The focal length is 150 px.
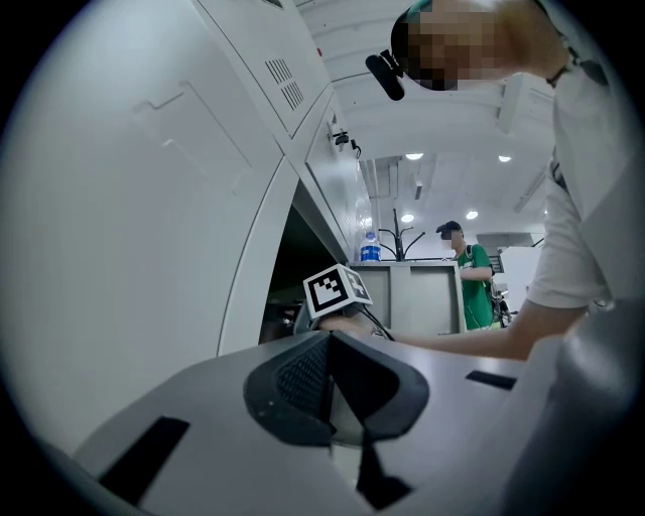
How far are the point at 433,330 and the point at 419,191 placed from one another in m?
5.36

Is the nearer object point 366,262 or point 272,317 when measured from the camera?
point 272,317

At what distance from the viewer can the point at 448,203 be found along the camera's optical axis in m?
4.12

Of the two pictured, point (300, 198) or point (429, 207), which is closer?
point (300, 198)

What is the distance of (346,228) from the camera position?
338 millimetres

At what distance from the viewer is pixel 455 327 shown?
0.787ft

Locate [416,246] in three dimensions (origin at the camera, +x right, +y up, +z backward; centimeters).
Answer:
(359.6, 44.8, -537.0)

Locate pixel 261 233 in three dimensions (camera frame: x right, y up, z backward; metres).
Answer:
(-0.043, 0.017, -0.100)

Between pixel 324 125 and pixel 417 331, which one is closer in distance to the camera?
pixel 324 125

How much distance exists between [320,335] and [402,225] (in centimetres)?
640.8

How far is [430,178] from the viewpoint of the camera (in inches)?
153.61

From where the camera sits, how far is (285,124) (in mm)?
122

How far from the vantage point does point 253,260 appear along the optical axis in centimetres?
9.3

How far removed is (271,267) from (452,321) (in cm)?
35.5

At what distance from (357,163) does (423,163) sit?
484.3 cm

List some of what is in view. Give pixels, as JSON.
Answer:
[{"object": "water bottle", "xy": [371, 246]}]

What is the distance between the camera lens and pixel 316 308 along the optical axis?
205 mm

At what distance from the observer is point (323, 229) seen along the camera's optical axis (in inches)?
9.29
